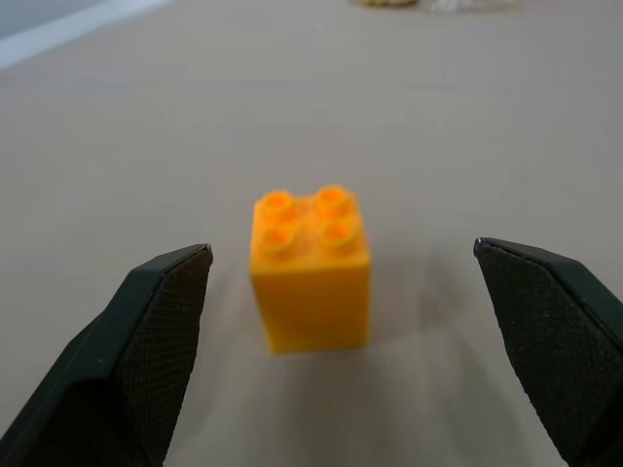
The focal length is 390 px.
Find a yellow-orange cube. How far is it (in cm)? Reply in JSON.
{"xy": [310, 253], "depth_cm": 10.0}
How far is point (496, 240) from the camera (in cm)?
9.6
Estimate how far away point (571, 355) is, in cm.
6.5
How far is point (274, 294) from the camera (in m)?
0.102
